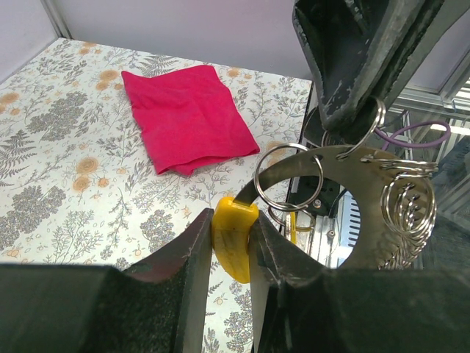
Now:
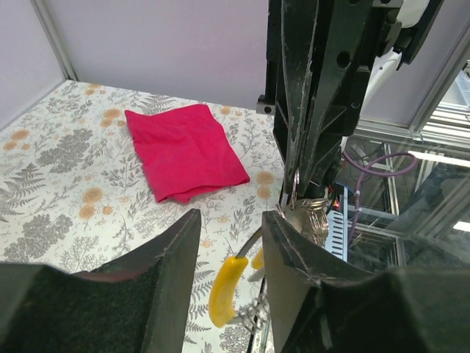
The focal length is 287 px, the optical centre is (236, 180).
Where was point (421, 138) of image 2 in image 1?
[454, 106]
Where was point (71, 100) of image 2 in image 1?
[64, 60]
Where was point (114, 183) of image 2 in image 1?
[110, 152]
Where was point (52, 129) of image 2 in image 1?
[43, 92]
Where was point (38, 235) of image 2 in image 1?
[29, 209]
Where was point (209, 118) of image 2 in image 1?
[215, 81]
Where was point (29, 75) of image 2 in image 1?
[15, 30]
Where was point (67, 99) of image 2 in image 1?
[60, 59]
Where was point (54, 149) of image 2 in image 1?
[46, 115]
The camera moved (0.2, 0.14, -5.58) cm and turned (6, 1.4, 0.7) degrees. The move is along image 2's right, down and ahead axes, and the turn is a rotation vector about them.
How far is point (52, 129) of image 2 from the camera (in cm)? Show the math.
In image 1: (43, 92)
Lens distortion: small
Corrected for the turn = (43, 92) rotated by (-6, -1.4, -0.7) degrees = (37, 125)
Shift in x = 37 - 52 = -15 px
Pixels from centre = 37 - 236 = -199 px
Depth = (focal length × move right - pixels from centre × move ahead) / shift = (287 × 0.2 - (-199) × (-5.58)) / (-15) = (57.4 - 1110.42) / (-15) = -1053.02 / (-15) = 70.2 cm
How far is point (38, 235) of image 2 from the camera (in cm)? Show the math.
In image 1: (29, 209)
Lens distortion: small
Corrected for the turn = (29, 209) rotated by (-6, -1.4, -0.7) degrees = (15, 243)
Shift in x = 15 - 38 = -23 px
Pixels from centre = 15 - 236 = -221 px
Depth = (focal length × move right - pixels from centre × move ahead) / shift = (287 × 0.2 - (-221) × (-5.58)) / (-23) = (57.4 - 1233.18) / (-23) = -1175.78 / (-23) = 51.1 cm
